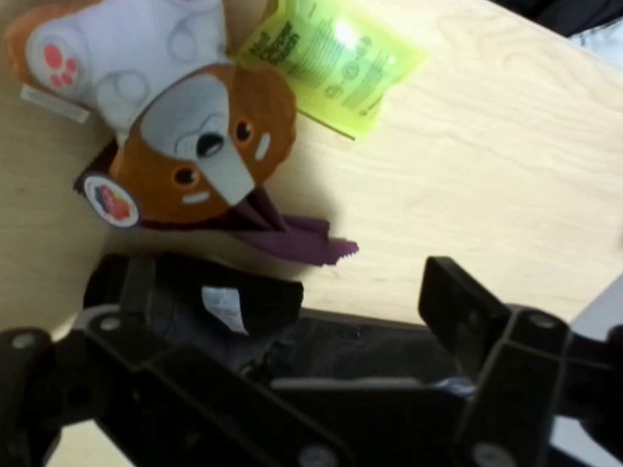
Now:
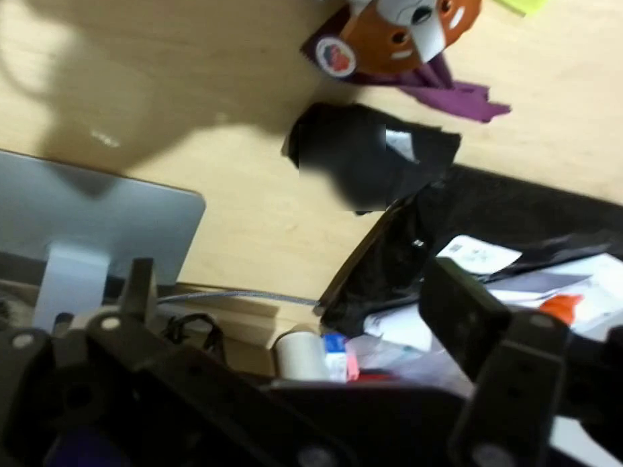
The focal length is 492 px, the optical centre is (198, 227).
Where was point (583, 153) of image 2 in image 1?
hidden
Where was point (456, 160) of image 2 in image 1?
[306, 307]
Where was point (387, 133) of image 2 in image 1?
[206, 292]
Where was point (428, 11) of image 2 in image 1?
[218, 140]
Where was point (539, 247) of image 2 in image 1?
hidden
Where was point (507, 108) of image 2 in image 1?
[354, 246]
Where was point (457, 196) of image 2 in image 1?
[316, 350]
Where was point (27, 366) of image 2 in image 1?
on the gripper
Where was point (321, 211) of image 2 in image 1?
hidden
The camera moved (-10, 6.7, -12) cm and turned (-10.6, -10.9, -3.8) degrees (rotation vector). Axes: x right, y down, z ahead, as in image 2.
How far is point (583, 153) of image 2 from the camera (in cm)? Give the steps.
Match in image 1: hidden, so can't triangulate
Depth ≈ 49.1 cm
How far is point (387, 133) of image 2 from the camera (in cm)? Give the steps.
Match in image 1: (206, 292)
Lens distortion: small
Corrected for the turn = (206, 292) rotated by (10.6, 10.9, 3.8) degrees = (299, 204)
Parallax in x = 299 − 387 = -88 px
Pixels from centre = 299 − 198 = 101 px
Depth = (focal length × move right − pixels from centre × move ahead) / parallax = (492 × (-10) − 101 × (-12)) / (-88) = (-4920 − (-1212)) / (-88) = -3708 / (-88) = 42.1 cm
